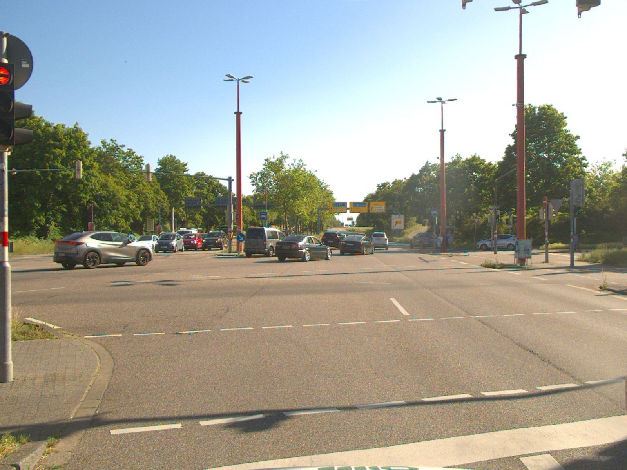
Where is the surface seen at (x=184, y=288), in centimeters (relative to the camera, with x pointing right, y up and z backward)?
(-359, -143, -1776)

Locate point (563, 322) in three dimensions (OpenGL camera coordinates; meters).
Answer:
(4.50, -1.51, -11.25)

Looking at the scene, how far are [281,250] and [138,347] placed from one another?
24.6m

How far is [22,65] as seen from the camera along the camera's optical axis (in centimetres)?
684

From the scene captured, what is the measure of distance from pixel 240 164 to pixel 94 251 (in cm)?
2118

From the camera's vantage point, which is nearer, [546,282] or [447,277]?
[546,282]

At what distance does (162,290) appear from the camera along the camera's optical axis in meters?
17.1

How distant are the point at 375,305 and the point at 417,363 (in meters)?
5.95

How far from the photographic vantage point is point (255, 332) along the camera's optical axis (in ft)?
33.5

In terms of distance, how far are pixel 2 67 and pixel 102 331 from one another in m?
4.83

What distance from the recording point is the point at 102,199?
7569 centimetres

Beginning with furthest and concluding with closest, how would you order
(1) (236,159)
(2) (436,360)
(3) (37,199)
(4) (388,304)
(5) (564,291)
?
(3) (37,199) > (1) (236,159) > (5) (564,291) > (4) (388,304) > (2) (436,360)

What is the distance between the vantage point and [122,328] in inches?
419

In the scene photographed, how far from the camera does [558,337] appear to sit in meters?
9.62

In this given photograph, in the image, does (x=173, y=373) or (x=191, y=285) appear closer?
(x=173, y=373)

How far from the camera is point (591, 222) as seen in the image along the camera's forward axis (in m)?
66.5

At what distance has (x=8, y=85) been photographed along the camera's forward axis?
6446 millimetres

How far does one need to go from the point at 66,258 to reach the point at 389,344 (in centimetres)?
2144

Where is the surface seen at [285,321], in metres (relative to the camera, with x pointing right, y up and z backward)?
(-0.52, -1.50, -11.57)

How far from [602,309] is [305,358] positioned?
26.4 feet

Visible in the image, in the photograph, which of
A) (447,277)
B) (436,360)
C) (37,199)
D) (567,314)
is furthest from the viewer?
(37,199)

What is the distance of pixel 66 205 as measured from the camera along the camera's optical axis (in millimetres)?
78548

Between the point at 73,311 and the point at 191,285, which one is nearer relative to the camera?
the point at 73,311
